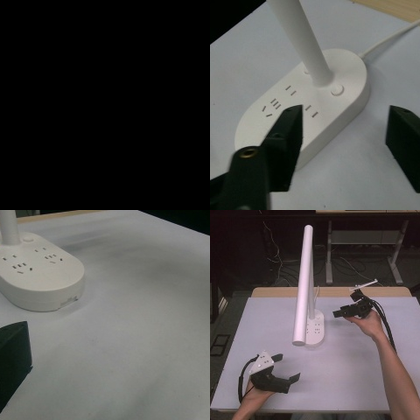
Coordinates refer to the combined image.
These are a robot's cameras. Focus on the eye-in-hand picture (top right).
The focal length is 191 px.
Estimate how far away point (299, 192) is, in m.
0.200
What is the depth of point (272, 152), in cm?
7.2
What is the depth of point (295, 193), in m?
0.201
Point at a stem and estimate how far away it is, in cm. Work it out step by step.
Position in the image: (303, 39)
Opposite edges: (293, 44), (313, 33)
Span in the image = √((313 − 293)² + (44 − 33)²) = 23 px
Physical span ≈ 2.0 cm
Distance from the camera = focal length × physical span ÷ span in the image = 191 × 2.0 ÷ 23 = 16.6 cm
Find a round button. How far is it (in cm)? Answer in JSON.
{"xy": [337, 90], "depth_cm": 21.0}
